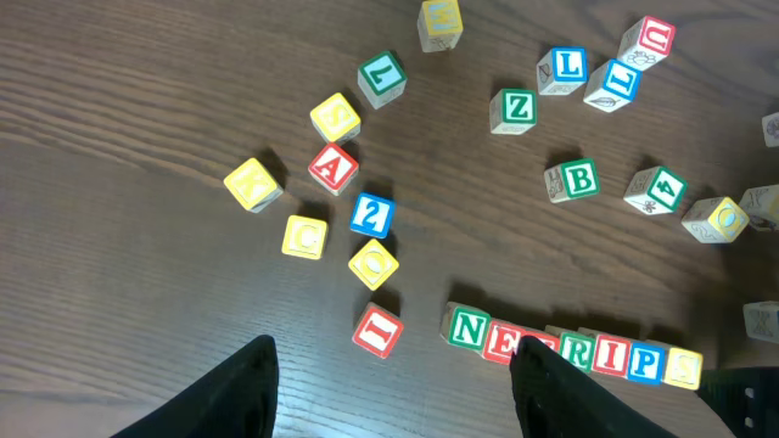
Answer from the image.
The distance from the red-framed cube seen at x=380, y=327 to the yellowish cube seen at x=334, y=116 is 17 cm.
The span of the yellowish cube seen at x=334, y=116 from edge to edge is 3 cm.
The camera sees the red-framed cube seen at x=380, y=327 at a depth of 30 cm.
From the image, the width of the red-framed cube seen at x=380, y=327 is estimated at 3 cm.
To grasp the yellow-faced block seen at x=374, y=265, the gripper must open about 3 cm.
